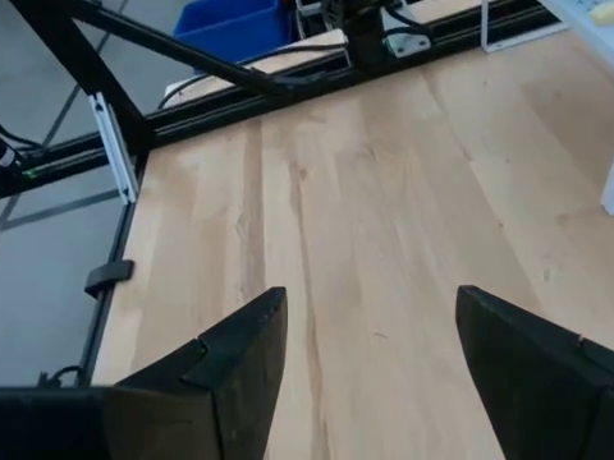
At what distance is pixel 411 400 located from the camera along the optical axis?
308 mm

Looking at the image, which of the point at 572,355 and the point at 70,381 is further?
the point at 70,381

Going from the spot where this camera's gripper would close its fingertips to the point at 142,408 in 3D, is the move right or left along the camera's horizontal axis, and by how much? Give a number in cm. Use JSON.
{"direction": "left", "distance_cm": 3.3}

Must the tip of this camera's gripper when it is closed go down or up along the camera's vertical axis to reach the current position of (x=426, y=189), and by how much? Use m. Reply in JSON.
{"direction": "up", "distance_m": 0.062}

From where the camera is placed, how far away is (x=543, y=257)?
344 millimetres

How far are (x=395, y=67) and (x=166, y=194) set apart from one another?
36.1 cm

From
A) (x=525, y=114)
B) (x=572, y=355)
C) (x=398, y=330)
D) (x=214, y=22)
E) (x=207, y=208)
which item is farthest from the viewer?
(x=214, y=22)

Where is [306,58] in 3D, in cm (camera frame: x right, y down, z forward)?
(0.0, -27.8, 66.8)

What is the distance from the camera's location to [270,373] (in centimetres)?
8.8

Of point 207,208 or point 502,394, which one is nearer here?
point 502,394

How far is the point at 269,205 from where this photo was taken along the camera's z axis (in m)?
0.489

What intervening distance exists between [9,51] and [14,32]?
0.453 metres

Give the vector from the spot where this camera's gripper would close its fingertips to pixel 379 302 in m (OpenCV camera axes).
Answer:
(0.048, 0.046, 0.259)

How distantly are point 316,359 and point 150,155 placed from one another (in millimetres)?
440

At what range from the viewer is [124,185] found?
58.0cm

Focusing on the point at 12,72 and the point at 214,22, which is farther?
the point at 12,72

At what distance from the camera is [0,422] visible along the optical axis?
0.120 ft

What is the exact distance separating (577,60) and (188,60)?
1.591 feet

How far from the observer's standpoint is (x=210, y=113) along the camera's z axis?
62.5 cm

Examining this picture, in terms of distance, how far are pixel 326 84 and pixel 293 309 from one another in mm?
345

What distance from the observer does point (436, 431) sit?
29.0cm

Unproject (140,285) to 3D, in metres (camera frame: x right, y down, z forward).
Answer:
(-0.187, 0.063, 0.474)

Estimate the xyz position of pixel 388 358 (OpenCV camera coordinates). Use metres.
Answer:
(0.067, 0.105, 0.333)

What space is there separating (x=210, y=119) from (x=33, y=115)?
2.928 metres

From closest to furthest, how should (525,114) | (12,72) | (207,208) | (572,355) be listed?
1. (572,355)
2. (525,114)
3. (207,208)
4. (12,72)

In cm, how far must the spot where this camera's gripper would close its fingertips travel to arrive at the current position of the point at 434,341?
24.8

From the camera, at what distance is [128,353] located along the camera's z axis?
419 millimetres
